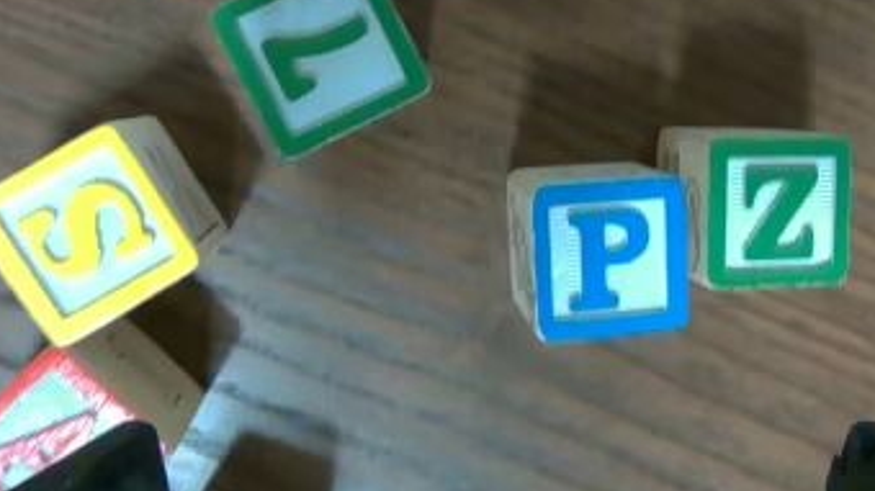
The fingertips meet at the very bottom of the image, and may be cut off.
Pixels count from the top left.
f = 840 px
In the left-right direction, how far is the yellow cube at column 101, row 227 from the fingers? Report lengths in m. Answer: left 0.067 m
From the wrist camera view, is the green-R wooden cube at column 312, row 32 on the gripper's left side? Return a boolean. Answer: true
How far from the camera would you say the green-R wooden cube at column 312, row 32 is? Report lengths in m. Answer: 0.146 m
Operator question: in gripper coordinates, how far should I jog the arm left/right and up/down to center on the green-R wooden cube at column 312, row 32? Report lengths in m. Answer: left 0.031 m, up 0.031 m
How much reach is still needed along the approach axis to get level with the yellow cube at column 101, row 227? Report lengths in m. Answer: 0.056 m
